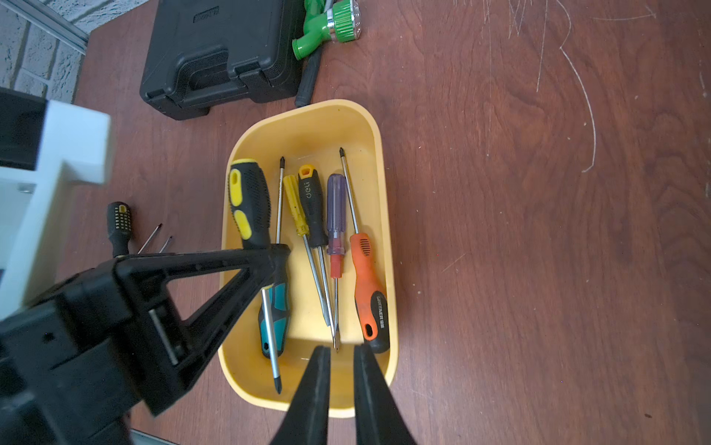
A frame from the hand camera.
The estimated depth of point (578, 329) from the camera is 20.1 centimeters.
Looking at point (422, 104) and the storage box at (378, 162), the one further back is point (422, 104).
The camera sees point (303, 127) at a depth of 26.5 centimeters.
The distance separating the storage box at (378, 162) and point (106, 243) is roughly 46.6 centimeters.
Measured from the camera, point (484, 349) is 21.7 centimeters away.
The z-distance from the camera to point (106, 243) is 40.3 centimeters.
